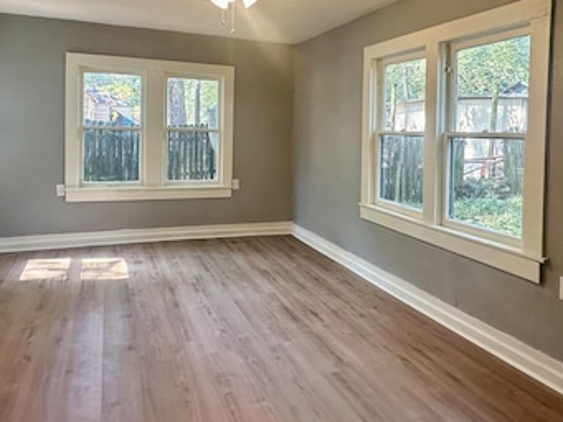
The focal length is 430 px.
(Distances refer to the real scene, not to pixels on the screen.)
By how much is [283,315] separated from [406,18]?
2.44 m

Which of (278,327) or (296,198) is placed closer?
(278,327)

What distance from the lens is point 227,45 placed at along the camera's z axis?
4.92 m

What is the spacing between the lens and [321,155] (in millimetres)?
4763

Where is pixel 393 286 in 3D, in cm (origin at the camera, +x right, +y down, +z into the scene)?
(91, 58, 367)

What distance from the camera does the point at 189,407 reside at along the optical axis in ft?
7.15

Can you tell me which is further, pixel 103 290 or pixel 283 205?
pixel 283 205

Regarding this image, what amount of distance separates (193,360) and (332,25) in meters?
3.32

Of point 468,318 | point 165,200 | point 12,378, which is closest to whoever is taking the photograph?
point 12,378

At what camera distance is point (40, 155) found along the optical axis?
4.44 metres

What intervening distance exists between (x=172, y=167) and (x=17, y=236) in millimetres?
1719

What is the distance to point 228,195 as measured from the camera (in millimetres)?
5281

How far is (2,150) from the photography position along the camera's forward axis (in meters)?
4.30

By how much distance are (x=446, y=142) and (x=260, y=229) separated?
291 centimetres

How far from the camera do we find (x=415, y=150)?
347 cm

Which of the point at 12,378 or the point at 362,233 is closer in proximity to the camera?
the point at 12,378

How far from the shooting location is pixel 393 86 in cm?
367

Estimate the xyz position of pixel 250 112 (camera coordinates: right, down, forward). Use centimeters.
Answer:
(-39, -123, 520)

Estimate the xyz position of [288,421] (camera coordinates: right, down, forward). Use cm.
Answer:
(3, 92, 211)

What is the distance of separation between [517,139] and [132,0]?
10.4 ft

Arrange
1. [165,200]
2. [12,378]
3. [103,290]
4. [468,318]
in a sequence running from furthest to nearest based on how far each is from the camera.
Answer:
[165,200] → [103,290] → [468,318] → [12,378]

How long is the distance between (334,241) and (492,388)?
2351 millimetres

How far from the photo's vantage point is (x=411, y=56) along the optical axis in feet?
11.1
